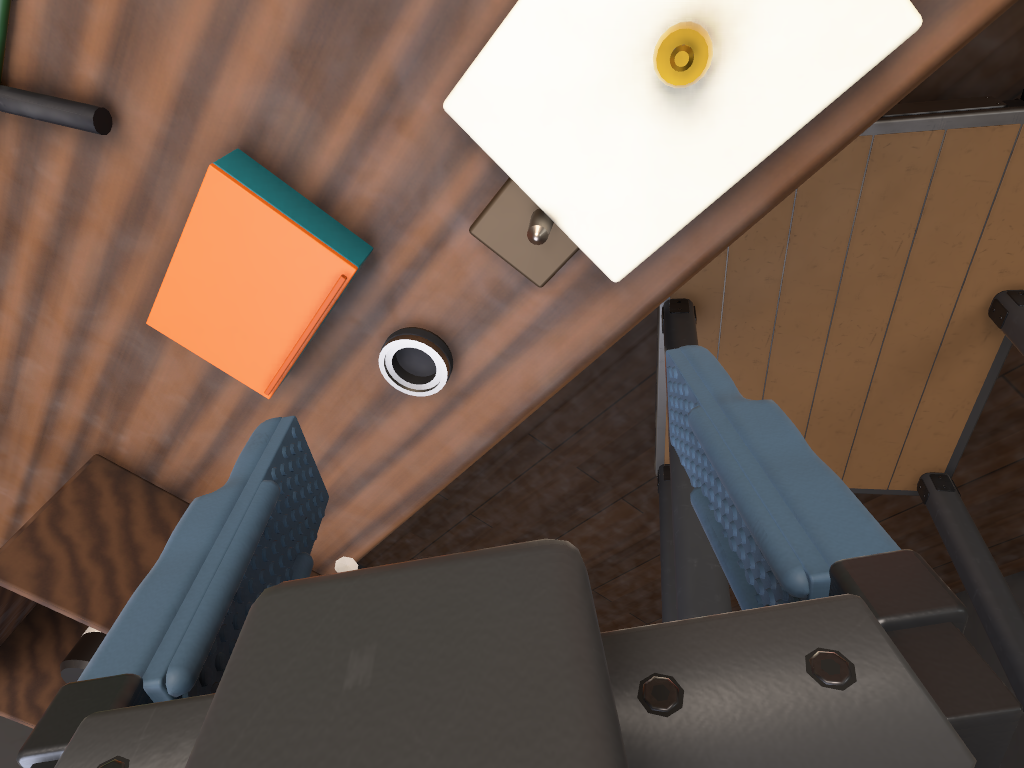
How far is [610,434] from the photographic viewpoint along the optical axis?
1455 millimetres

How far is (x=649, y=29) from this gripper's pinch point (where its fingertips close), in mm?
226

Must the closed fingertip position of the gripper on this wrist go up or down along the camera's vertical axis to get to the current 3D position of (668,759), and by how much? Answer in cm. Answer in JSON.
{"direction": "down", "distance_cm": 2.5}

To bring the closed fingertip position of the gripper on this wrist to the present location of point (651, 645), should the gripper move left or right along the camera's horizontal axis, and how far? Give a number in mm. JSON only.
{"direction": "right", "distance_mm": 22}

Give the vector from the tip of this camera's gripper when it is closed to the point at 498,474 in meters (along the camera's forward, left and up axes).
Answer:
(1.457, 0.030, -0.234)

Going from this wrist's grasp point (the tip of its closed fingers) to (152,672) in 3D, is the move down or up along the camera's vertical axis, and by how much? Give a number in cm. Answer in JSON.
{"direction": "down", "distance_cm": 3.2}

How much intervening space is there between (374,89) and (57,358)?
1.294 feet

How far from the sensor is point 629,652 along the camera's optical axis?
6.7 centimetres

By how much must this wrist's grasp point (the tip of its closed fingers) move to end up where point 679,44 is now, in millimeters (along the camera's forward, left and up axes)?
(99, -79, 158)

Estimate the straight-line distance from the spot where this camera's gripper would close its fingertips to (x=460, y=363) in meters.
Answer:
0.29

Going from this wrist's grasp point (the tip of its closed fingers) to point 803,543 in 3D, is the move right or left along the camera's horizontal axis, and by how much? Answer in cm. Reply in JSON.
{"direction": "right", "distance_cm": 5.0}

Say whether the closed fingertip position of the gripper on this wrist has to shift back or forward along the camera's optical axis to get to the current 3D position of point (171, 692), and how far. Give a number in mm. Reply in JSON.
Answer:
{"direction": "back", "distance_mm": 69}

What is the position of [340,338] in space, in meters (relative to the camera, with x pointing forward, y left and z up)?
(0.449, 0.129, 0.034)

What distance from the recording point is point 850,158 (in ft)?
2.82

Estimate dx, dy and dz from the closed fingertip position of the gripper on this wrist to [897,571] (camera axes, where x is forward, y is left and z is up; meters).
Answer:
(-0.078, -0.058, -0.014)

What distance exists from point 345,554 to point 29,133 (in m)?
0.44

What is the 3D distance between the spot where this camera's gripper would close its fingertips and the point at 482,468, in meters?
1.47

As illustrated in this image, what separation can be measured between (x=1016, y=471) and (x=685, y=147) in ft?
4.86

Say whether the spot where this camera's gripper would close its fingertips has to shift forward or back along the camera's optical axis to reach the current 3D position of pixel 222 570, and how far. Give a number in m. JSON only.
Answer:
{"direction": "back", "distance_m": 0.051}

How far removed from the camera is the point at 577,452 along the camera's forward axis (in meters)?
1.51
